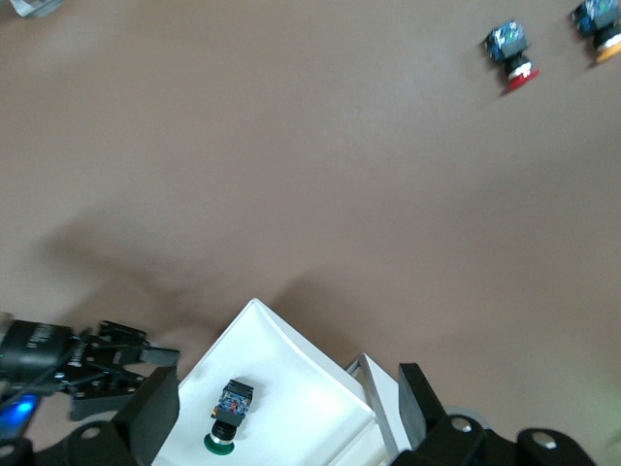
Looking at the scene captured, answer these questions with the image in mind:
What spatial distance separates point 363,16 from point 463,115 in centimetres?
18.8

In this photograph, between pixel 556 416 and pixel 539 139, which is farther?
pixel 556 416

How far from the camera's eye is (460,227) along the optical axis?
52.8 cm

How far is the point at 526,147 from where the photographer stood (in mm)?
515

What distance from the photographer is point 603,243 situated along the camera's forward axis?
528 millimetres

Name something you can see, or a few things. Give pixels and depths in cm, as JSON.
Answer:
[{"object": "drawer", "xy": [291, 388], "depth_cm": 46.6}]

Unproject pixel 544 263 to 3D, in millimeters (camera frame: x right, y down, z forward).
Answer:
(331, 42, 532)

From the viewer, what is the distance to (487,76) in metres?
0.505

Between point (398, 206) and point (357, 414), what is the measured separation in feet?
0.906

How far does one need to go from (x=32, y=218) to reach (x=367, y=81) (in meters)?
0.512

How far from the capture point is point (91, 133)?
520 mm

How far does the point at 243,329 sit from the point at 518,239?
399mm

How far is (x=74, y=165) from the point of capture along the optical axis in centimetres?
52.5

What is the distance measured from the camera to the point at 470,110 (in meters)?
0.510

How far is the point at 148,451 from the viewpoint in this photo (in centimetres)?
12.2

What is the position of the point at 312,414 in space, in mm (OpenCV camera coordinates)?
(0, 225, 468)

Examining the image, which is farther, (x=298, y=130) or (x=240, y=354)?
(x=298, y=130)

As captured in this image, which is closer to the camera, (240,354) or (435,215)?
(240,354)
